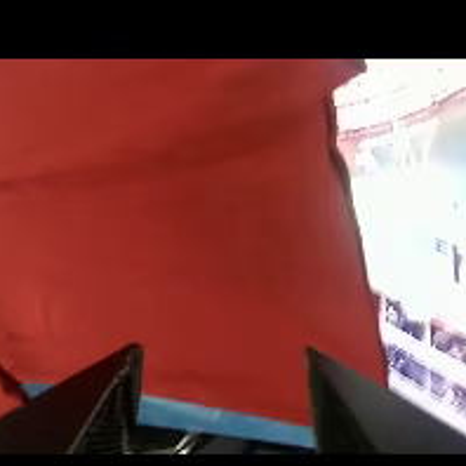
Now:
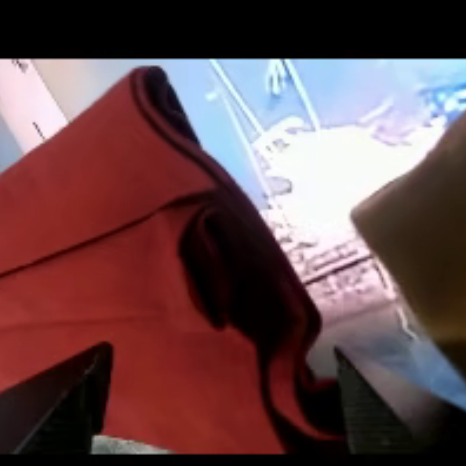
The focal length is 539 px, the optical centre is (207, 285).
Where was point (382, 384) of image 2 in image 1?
on the gripper
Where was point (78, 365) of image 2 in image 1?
on the gripper
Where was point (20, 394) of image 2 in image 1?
on the gripper
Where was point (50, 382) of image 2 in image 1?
on the gripper
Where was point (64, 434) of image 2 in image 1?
on the gripper
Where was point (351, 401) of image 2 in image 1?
on the gripper
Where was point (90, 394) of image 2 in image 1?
on the gripper
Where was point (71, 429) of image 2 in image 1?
on the gripper
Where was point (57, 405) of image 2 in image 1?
on the gripper
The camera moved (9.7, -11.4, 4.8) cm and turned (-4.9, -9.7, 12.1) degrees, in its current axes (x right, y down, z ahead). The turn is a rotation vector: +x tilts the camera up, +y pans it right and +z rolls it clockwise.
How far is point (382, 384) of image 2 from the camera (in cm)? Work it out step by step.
Same point in image 1: it moves with the camera, so can't triangulate
Estimated depth ≈ 13.5 cm
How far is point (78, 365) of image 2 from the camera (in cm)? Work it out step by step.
Same point in image 1: it moves with the camera, so can't triangulate
Estimated depth ≈ 14.2 cm
